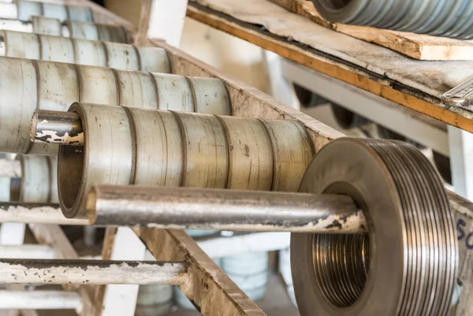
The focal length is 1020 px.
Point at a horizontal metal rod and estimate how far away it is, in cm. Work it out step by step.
Location: (224, 209)
Endpoints: (89, 204), (363, 218)
Size in the image = sqrt((363 - 89)**2 + (218 - 204)**2) = 274 px
True size ~ 32.0 cm
Distance = focal length * true size / size in the image = 1020 * 32.0 / 274 = 119.1 cm
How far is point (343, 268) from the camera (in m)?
1.330
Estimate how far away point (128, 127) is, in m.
1.460
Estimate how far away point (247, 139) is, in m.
1.535
